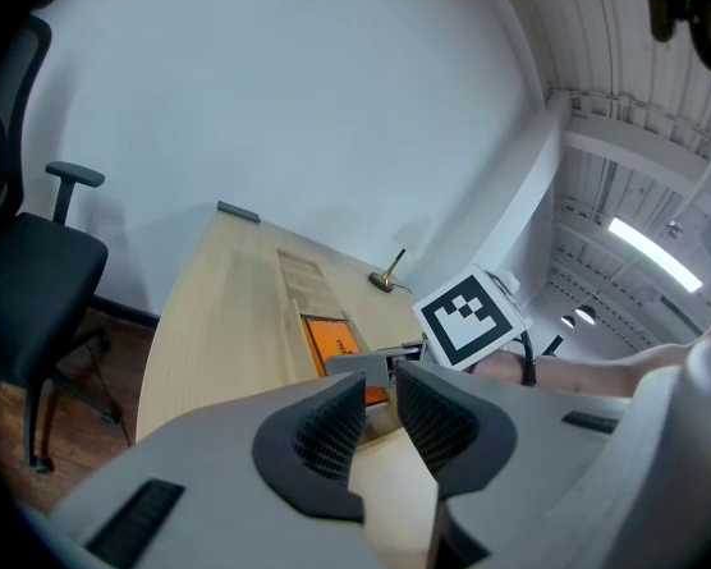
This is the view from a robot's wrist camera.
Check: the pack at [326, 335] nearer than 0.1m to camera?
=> nope
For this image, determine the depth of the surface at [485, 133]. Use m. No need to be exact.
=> approx. 0.85m
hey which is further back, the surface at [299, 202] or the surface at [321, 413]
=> the surface at [299, 202]
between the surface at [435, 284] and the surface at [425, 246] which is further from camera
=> the surface at [435, 284]
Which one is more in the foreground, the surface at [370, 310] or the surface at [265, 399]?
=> the surface at [265, 399]
